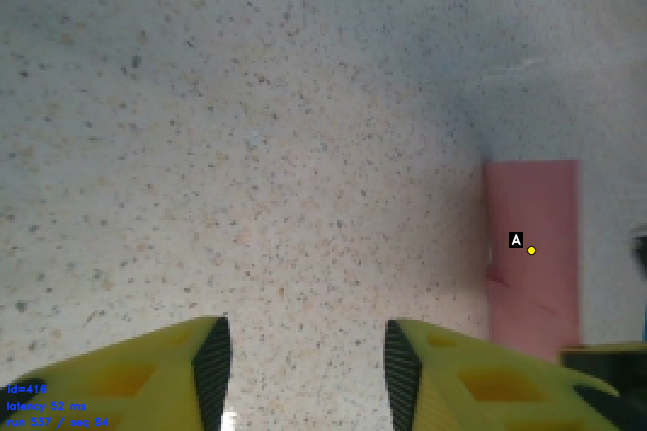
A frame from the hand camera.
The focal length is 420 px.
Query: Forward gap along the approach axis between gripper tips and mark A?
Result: about 170 millimetres
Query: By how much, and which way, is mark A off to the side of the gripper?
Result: 153 millimetres right
